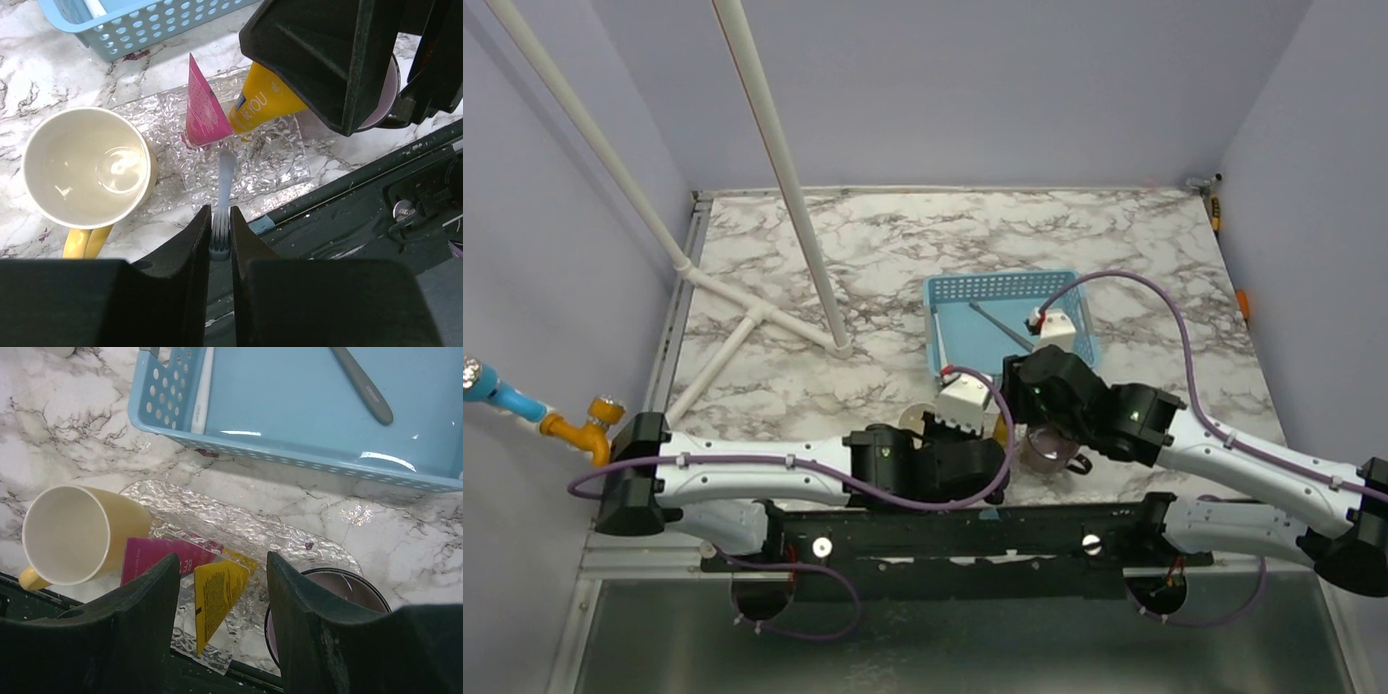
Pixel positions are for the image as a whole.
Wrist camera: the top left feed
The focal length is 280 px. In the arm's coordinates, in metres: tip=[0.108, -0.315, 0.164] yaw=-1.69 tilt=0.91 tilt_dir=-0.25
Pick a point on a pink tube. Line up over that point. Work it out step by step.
Pink tube: pixel (202, 108)
Going straight down, the gripper lands at: (221, 212)
Error right in the picture ≈ -0.008 m
Error up in the picture ≈ 0.060 m
Picture right, in the arm's axes = (cos(yaw), sin(yaw)) = (cos(-1.69), sin(-1.69)) = (-0.119, -0.993)
Picture up, in the arm's axes = (-sin(yaw), cos(yaw)) = (0.993, -0.119)
Move = error right * picture right + error up * picture up = -0.008 * (-0.119, -0.993) + 0.060 * (0.993, -0.119) = (0.061, 0.001) m
Target = tip + move = (0.108, -0.315) + (0.061, 0.001) = (0.169, -0.314) m
Length of the move = sqrt(0.061^2 + 0.001^2) = 0.061 m
Lined up to begin with (within 0.02 m)? 0.061 >= 0.02, so no
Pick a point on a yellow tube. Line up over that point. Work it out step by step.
Yellow tube: pixel (264, 108)
Going straight down, the gripper lands at: (221, 212)
Error right in the picture ≈ 0.035 m
Error up in the picture ≈ 0.068 m
Picture right, in the arm's axes = (cos(yaw), sin(yaw)) = (cos(-1.69), sin(-1.69)) = (-0.119, -0.993)
Picture up, in the arm's axes = (-sin(yaw), cos(yaw)) = (0.993, -0.119)
Move = error right * picture right + error up * picture up = 0.035 * (-0.119, -0.993) + 0.068 * (0.993, -0.119) = (0.063, -0.043) m
Target = tip + move = (0.108, -0.315) + (0.063, -0.043) = (0.171, -0.358) m
Length of the move = sqrt(0.063^2 + (-0.043)^2) = 0.076 m
Lined up to begin with (within 0.02 m)? 0.076 >= 0.02, so no
